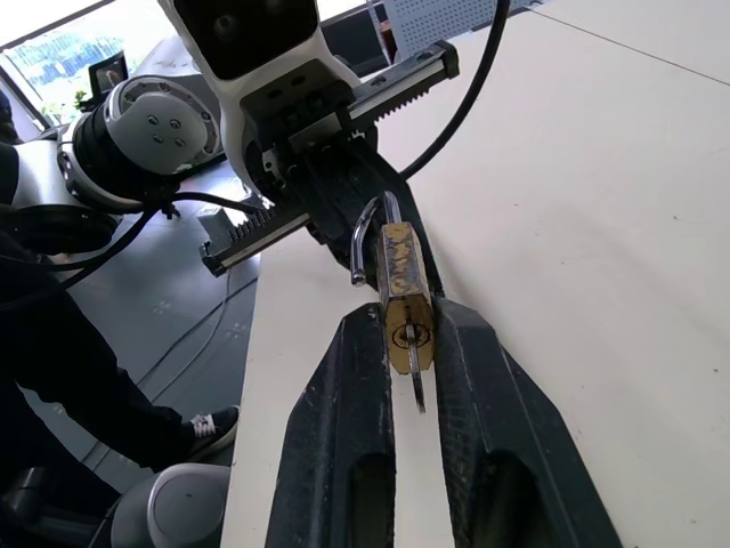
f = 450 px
Please report the distance between the lens and pixel (87, 235).
11.3 in
If you measured straight from pixel (87, 235) to the brass padlock at (399, 275) with a ruler, what would you get?
10.5 in
Let me check the distance from pixel (349, 131) to pixel (640, 341).
6.4 in
